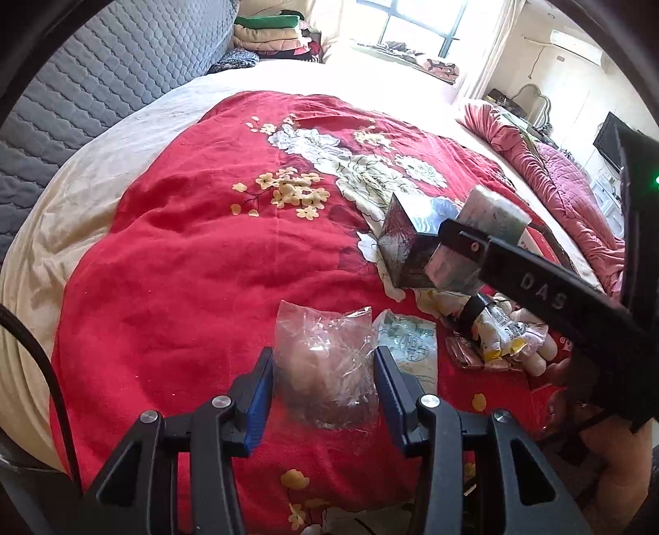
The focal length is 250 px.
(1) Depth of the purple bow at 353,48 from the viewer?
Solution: not in view
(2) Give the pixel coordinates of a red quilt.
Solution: 185,268
